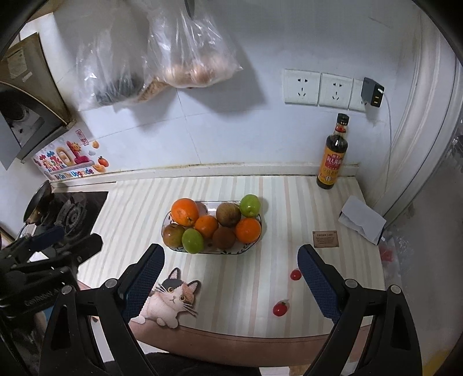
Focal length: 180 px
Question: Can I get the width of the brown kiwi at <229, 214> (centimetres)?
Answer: 6.2 centimetres.

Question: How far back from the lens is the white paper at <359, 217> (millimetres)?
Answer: 409 millimetres.

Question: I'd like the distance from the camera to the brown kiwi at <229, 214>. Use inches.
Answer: 17.2 inches.

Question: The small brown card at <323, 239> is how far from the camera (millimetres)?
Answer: 419 millimetres.

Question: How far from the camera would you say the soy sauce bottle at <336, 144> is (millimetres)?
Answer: 387 millimetres.

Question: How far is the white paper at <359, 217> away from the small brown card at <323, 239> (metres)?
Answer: 0.130 metres.

